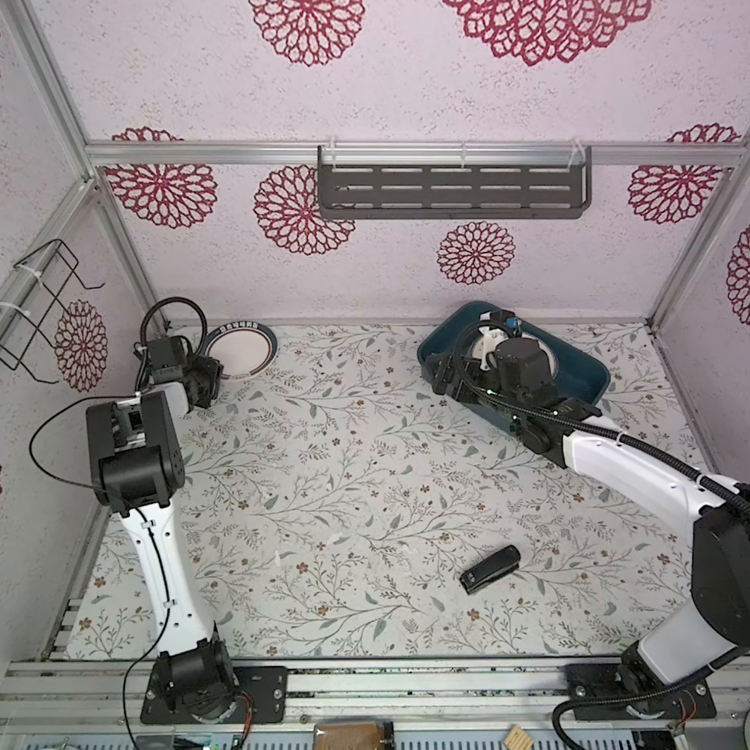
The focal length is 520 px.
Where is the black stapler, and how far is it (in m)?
(509, 557), 0.848 m
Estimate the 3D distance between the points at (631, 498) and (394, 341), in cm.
72.9
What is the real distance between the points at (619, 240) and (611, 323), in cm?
21.2
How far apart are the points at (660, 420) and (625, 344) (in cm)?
21.0
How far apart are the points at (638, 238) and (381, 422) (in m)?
0.68
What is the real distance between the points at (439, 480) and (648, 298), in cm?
70.2
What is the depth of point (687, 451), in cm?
102.6
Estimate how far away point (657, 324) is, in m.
1.27
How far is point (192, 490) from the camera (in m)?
0.97
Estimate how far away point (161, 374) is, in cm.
90.9
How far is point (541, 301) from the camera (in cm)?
126.4
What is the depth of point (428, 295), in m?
1.24
